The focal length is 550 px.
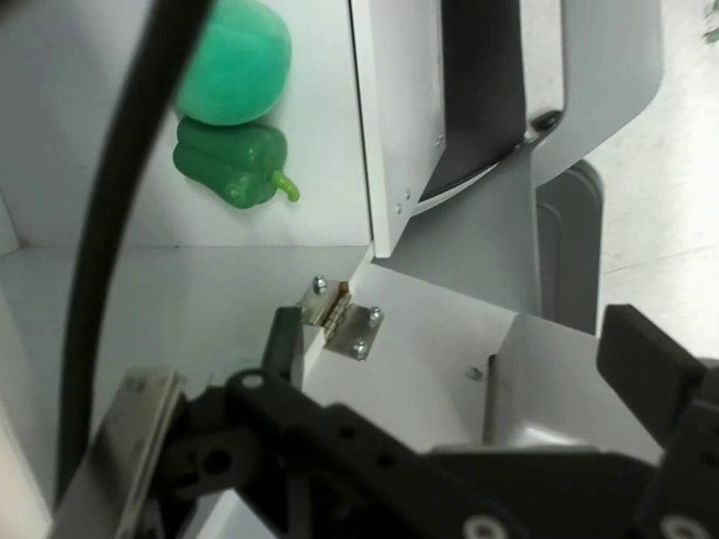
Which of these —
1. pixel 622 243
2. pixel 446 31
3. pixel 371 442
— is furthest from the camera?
pixel 622 243

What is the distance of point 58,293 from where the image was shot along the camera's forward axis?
32.8 centimetres

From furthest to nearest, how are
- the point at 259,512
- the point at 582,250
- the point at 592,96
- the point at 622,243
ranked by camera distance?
the point at 622,243
the point at 582,250
the point at 592,96
the point at 259,512

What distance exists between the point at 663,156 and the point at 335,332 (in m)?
0.971

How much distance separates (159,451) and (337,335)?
165 mm

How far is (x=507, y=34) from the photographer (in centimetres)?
57.2

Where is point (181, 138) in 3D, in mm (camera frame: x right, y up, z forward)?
(-104, 77, 319)

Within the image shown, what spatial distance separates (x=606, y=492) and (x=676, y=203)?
1.115 m

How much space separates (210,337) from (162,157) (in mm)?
137

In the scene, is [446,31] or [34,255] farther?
[446,31]

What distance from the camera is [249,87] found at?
0.859ft

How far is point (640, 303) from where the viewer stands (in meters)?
1.143

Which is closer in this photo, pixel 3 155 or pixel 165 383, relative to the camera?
pixel 165 383

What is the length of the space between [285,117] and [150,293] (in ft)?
0.416

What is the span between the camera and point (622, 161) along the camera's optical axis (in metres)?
1.033

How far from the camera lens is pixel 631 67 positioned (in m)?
0.385

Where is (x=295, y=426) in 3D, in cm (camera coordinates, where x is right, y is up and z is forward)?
(-1.1, -2.7, 9.3)

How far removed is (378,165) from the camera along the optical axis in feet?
1.033

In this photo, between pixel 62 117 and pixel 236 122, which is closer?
pixel 236 122

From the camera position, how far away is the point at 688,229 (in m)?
1.052

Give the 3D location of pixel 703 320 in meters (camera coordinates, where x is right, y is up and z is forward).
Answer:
(0.697, -0.104, 1.119)

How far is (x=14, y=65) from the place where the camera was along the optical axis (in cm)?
34.2

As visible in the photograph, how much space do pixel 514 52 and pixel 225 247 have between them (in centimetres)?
40.5
